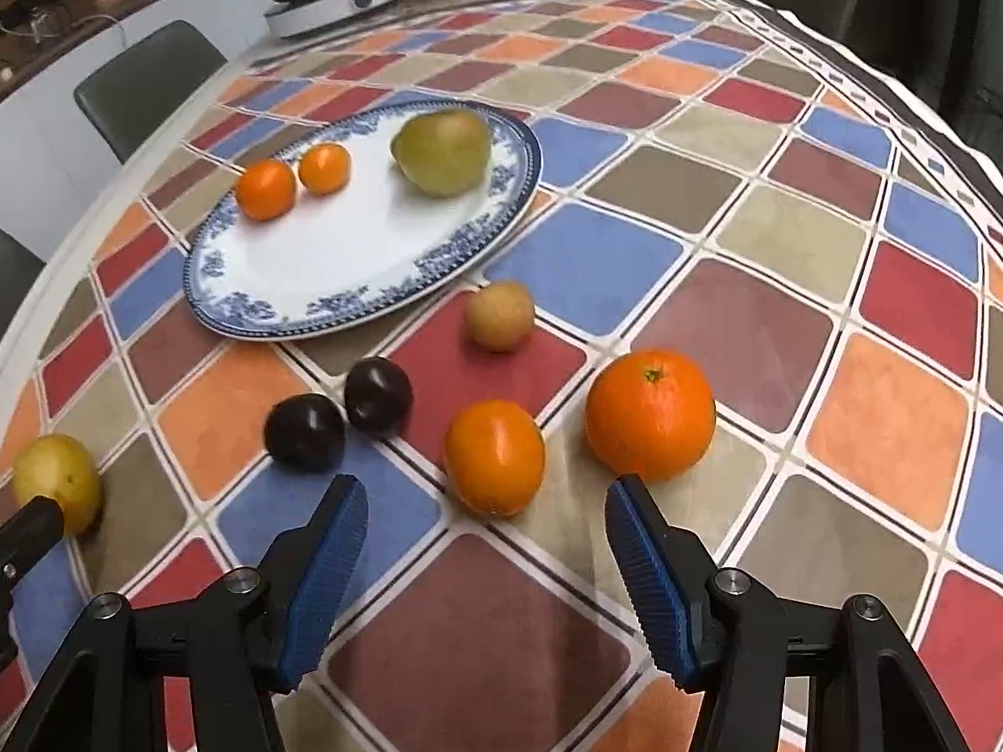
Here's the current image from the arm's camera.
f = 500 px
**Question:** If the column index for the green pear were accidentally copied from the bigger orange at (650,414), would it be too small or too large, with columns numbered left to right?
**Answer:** too large

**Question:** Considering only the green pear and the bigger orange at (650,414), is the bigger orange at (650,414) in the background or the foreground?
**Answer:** the foreground

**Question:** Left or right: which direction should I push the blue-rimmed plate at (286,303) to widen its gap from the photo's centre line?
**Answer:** left

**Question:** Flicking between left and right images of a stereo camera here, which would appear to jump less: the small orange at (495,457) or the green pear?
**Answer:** the green pear

